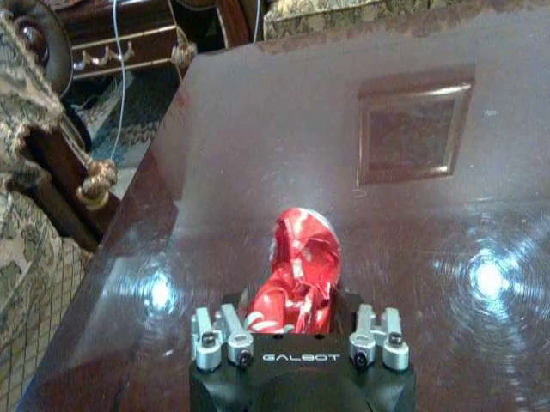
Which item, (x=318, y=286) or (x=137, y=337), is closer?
(x=318, y=286)

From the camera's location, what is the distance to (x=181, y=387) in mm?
199

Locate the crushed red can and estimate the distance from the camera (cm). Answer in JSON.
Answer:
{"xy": [296, 275], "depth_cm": 19.5}

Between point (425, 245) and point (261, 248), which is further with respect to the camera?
point (261, 248)

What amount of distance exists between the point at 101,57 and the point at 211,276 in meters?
1.479

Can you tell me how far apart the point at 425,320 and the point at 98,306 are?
10.62 inches

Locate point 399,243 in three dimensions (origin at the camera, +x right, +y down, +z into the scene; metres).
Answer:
(0.102, 0.020, 0.231)

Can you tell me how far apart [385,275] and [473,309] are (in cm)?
5.9

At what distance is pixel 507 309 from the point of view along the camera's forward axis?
0.613ft

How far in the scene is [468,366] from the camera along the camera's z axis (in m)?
0.172

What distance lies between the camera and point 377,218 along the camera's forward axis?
24.9 centimetres

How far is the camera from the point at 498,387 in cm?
16.4

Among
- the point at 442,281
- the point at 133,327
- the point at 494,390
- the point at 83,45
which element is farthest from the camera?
the point at 83,45

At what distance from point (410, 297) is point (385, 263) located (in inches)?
1.09

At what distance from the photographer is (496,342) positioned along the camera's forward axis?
0.177 meters

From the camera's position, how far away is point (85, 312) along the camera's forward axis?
0.247 meters

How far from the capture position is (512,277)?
0.649ft

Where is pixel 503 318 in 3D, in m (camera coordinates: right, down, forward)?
(0.152, 0.054, 0.184)
